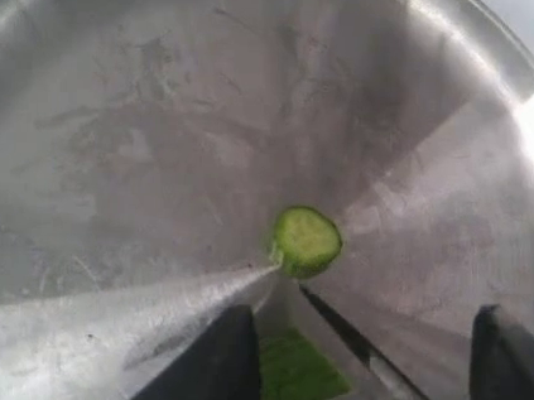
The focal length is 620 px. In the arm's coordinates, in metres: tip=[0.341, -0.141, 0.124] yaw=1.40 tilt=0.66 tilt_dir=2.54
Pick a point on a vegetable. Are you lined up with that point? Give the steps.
Vegetable: at (306, 240)
Spot straight below the gripper: (276, 342)
Gap right in the image ≈ 0.008 m
Gap up in the image ≈ 0.033 m
Image right, in the arm's axes = (cos(yaw), sin(yaw)) = (cos(1.40), sin(1.40)) = (0.170, 0.985)
Image up, in the arm's axes = (-sin(yaw), cos(yaw)) = (-0.985, 0.170)
Move = gap right · image right + gap up · image up = 0.008 · (0.170, 0.985) + 0.033 · (-0.985, 0.170) = (-0.031, 0.013) m
Goal = tip + move = (0.341, -0.141) + (-0.031, 0.013) = (0.310, -0.128) m
Length of the move = √((-0.031)² + 0.013²) = 0.034 m
Lined up (within 0.02 m)? 0.034 ≥ 0.02, so no
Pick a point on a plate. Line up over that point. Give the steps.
Plate: at (107, 101)
Spot straight below the gripper: (276, 342)
Gap right in the image ≈ -0.058 m
Gap up in the image ≈ 0.079 m
Image right, in the arm's axes = (cos(yaw), sin(yaw)) = (cos(1.40), sin(1.40)) = (0.170, 0.985)
Image up, in the arm's axes = (-sin(yaw), cos(yaw)) = (-0.985, 0.170)
Move = gap right · image right + gap up · image up = -0.058 · (0.170, 0.985) + 0.079 · (-0.985, 0.170) = (-0.088, -0.044) m
Goal = tip + move = (0.341, -0.141) + (-0.088, -0.044) = (0.253, -0.185) m
Length of the move = √((-0.088)² + (-0.044)²) = 0.098 m
Lined up before the move (within 0.02 m)? 0.098 ≥ 0.02, so no
